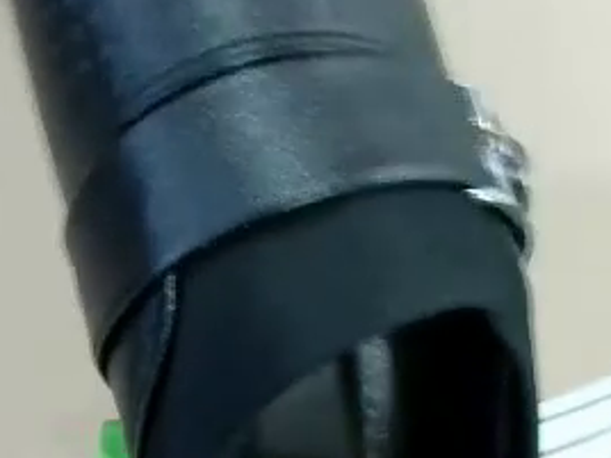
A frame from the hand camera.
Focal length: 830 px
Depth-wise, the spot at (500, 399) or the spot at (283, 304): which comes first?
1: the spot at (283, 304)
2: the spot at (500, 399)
1
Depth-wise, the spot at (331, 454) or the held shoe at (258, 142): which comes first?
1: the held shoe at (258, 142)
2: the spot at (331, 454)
1
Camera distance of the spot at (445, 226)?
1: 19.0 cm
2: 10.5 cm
2
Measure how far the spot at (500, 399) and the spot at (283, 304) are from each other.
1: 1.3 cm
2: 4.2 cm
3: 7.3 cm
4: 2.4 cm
2
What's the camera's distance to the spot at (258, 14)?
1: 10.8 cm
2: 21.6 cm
1
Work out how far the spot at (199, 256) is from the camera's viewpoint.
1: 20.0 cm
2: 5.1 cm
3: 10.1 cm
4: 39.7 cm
3
